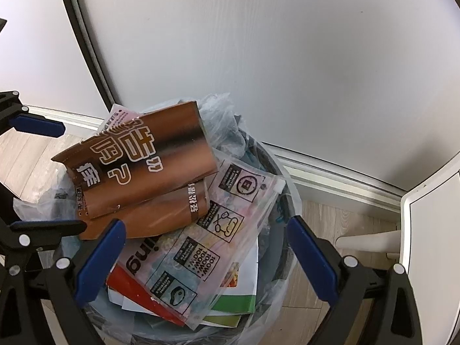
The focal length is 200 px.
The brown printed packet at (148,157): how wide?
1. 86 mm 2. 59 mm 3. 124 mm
2.
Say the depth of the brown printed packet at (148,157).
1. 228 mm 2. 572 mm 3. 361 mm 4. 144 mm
4.
